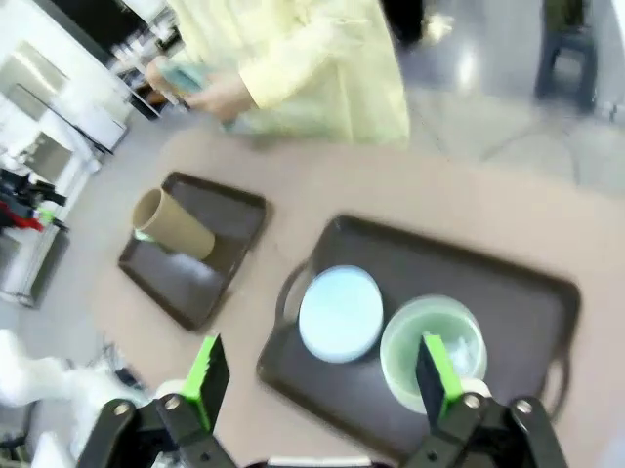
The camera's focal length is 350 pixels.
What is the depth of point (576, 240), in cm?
39.0
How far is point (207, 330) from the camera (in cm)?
59.6
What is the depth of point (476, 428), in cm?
8.7
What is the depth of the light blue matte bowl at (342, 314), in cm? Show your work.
True span ≈ 12.6 cm
Edges: (341, 266), (341, 362)
Apparent span = 362 - 266 = 96 px
Distance = focal length · true span / apparent span = 350 · 12.6 / 96 = 45.9 cm
